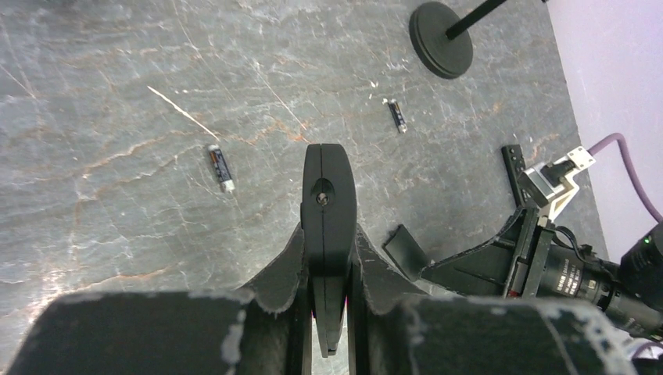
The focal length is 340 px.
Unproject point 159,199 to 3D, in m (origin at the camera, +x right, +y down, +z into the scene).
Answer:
(-0.140, 0.009, 0.266)

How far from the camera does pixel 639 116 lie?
2.071 feet

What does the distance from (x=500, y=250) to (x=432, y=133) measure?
188 mm

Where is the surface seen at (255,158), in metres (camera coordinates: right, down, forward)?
(-0.076, -0.027, 0.313)

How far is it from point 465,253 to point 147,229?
0.282 meters

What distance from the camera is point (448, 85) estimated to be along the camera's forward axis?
19.04 inches

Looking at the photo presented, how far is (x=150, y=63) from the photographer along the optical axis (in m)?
0.282

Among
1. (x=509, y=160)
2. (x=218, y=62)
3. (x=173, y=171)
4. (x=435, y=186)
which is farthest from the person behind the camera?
(x=509, y=160)

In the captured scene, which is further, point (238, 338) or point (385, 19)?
point (385, 19)

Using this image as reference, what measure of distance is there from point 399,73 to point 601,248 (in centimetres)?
52.7

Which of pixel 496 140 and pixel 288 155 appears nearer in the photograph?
pixel 288 155

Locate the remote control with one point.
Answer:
[328, 188]

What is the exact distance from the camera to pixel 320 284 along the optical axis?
100mm

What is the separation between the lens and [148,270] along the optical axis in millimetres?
252

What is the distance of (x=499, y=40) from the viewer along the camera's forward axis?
58.3 cm

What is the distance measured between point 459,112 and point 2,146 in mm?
485

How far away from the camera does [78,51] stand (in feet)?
0.843

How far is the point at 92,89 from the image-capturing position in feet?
0.843
